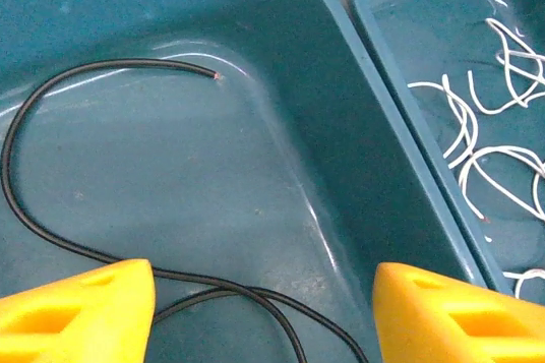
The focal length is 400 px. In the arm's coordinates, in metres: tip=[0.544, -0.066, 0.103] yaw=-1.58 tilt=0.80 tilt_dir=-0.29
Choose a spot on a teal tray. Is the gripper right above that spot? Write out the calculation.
Teal tray: at (278, 175)
Going straight down, the gripper lands at: (212, 273)
Gap right in the image ≈ 0.028 m
Gap up in the image ≈ 0.042 m
Image right, in the arm's axes = (cos(yaw), sin(yaw)) = (cos(-1.58), sin(-1.58)) = (-0.009, -1.000)
Image up, in the arm's axes = (-sin(yaw), cos(yaw)) = (1.000, -0.009)
Move = gap right · image right + gap up · image up = 0.028 · (-0.009, -1.000) + 0.042 · (1.000, -0.009) = (0.042, -0.028) m
New position = tip + move = (0.544, -0.066) + (0.042, -0.028) = (0.586, -0.094) m
Length of the move = √(0.042² + (-0.028)²) = 0.050 m
Lined up (within 0.02 m)? 0.050 ≥ 0.02, so no
